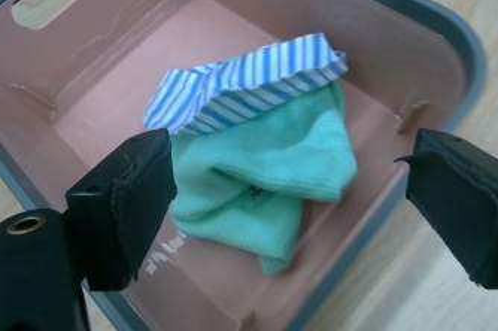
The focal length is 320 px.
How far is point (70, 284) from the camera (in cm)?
5.3
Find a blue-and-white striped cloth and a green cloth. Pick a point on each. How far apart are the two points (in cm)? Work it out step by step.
Blue-and-white striped cloth: at (212, 96), depth ≈ 17.6 cm
Green cloth: at (278, 160), depth ≈ 18.1 cm
Gap across the image ≈ 5.0 cm
Depth gap = 18.1 − 17.6 = 0.5 cm
Straight-line distance = √(gap across the image² + depth gap²) = √(5.0² + 0.5²) = 5.0 cm
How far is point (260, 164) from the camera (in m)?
0.176
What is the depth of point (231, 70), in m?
0.192
